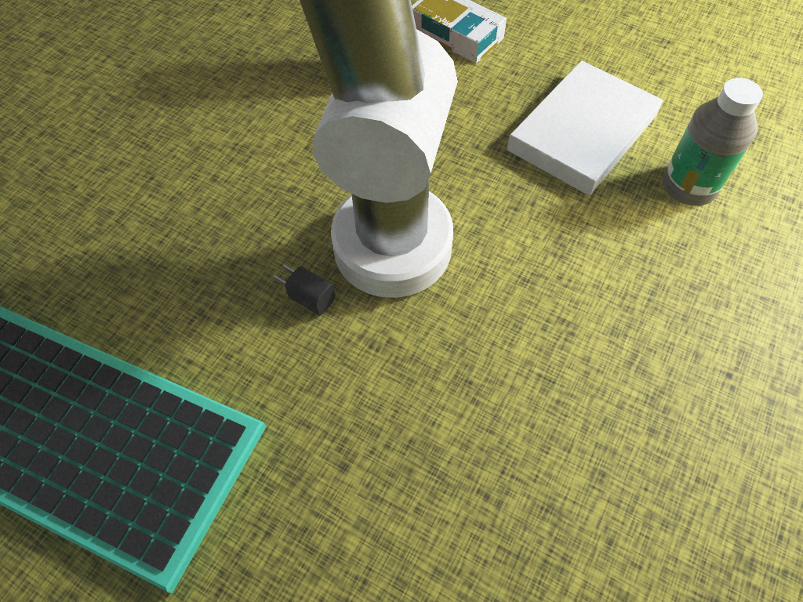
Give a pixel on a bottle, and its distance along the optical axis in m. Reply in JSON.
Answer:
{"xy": [713, 143], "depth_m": 0.549}

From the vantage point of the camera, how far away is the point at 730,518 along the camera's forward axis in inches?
18.65

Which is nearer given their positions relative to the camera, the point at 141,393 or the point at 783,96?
the point at 141,393

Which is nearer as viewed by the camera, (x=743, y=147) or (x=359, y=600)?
(x=359, y=600)

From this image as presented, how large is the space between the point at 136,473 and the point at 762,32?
2.546ft

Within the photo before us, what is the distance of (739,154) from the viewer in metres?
0.558

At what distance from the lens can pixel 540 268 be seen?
0.582 meters

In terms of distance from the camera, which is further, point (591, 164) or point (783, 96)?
point (783, 96)

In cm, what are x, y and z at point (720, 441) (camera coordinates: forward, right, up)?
(50.2, 24.4, -10.8)

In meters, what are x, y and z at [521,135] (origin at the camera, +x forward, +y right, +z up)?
(0.631, 0.116, 0.158)

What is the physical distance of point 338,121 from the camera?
1.331ft

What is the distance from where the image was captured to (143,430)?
19.45 inches

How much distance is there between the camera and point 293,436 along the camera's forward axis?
0.508 m

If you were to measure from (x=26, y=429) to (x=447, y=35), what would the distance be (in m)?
0.552

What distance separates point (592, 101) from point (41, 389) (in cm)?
55.9

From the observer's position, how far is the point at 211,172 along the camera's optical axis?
641 millimetres

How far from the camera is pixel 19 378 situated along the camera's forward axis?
1.706 ft

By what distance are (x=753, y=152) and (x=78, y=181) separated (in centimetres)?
66.1
